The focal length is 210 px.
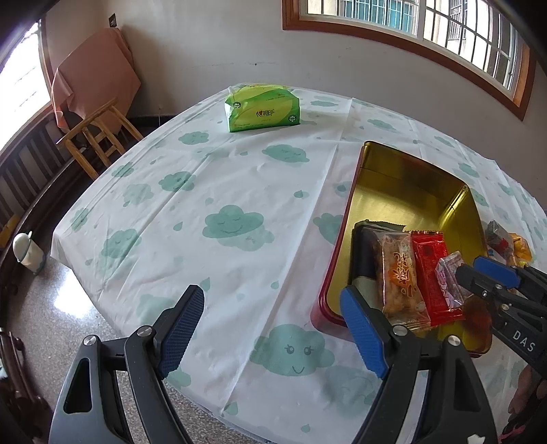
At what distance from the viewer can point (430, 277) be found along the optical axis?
166mm

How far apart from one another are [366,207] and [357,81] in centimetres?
109.1

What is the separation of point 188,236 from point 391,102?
4.065 ft

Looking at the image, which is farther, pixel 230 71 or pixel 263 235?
pixel 230 71

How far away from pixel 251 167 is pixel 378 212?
0.594 feet

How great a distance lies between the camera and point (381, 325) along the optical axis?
0.075m

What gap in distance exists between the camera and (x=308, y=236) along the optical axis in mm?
217

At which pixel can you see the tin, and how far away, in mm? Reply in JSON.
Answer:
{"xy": [410, 161], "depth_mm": 233}

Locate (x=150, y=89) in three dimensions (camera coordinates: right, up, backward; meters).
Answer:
(-1.179, 1.373, -1.432)

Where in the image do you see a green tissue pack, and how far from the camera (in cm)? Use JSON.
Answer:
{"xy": [261, 109], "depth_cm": 32.8}

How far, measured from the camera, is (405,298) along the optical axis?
0.137 metres

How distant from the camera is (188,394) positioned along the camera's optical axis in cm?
12.7

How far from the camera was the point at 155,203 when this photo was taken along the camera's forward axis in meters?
0.255

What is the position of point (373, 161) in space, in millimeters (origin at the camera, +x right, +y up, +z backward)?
(142, 100, -261)

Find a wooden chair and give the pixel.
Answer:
[99,136]

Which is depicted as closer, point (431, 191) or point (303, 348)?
point (303, 348)

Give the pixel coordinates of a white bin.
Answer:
(29, 252)

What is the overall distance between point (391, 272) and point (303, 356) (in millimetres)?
99

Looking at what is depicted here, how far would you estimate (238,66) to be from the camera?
1072 mm

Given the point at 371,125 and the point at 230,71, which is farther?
the point at 230,71

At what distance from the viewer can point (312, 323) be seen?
0.541 ft
